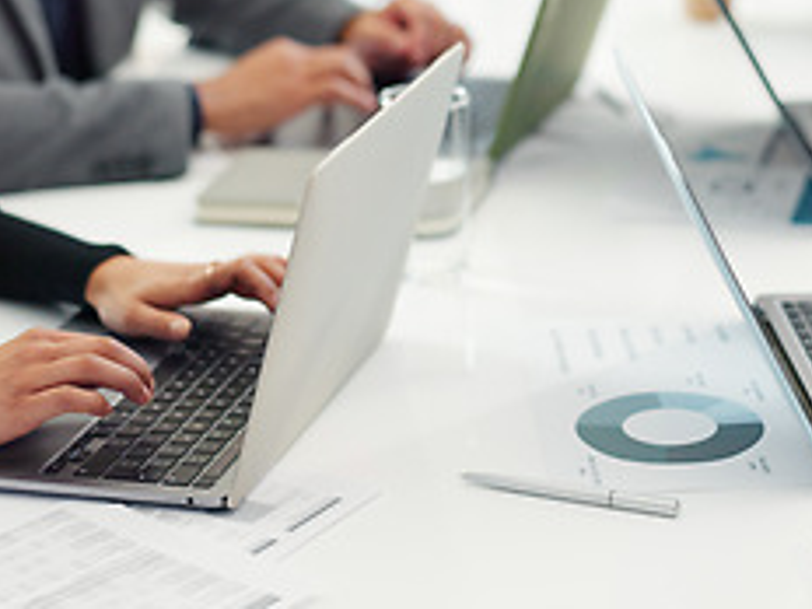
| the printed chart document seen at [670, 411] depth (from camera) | 150 centimeters |
